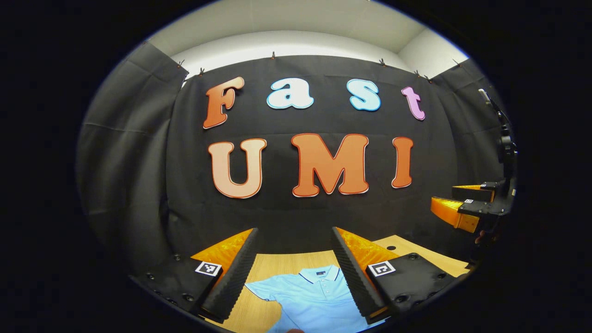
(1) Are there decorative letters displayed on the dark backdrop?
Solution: Yes, there are.
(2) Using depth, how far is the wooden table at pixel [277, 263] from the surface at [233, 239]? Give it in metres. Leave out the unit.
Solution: 0.63
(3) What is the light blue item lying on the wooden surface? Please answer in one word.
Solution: Shirt
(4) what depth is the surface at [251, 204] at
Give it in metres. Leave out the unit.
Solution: 0.67
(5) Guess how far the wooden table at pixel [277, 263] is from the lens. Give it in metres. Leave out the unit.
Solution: 0.57
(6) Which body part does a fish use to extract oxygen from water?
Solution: Its gills.
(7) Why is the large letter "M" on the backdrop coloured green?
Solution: The letter "M" is not green; it is orange-brown.
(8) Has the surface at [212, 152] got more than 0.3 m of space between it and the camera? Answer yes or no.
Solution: Yes
